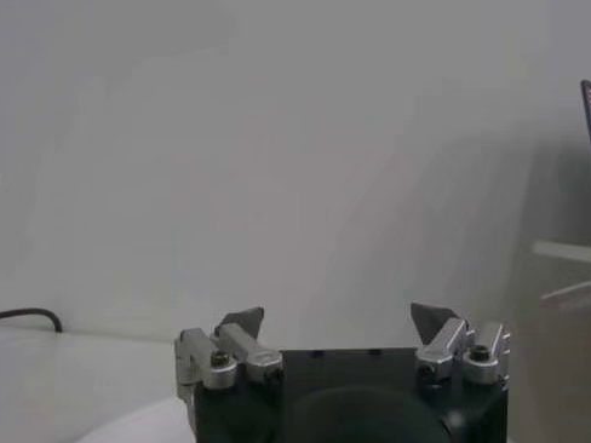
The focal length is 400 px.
The spot at column 561, row 38 vs the spot at column 165, row 240: how much deeper into the scene is the first? No need to be exact. Tell me briefly.
Around 9 cm deeper.
The spot at column 408, row 257 vs the spot at column 386, row 403: how much deeper into the scene is the first? No need to be exact. Tell me briefly.
Around 47 cm deeper.
Find the depth of the spot at column 407, row 182. No need to be exact. Tell me briefly.
It's roughly 59 cm from the lens.
What's the z-distance of the spot at column 84, row 218 from the camera? No need to be exact. Tell me briefly.
Roughly 52 cm.
I need the actual distance from the spot at column 166, row 265 to the spot at column 561, row 38, not the on-screen one. No need to be exact. Tell me briefly.
Just about 72 cm.
